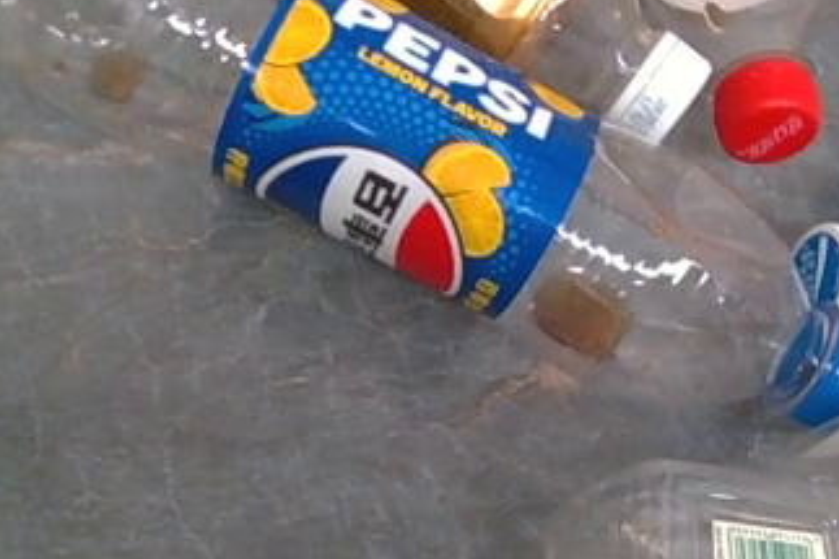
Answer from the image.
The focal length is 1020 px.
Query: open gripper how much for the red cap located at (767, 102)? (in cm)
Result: 2.9
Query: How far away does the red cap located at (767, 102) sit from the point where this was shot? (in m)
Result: 0.290
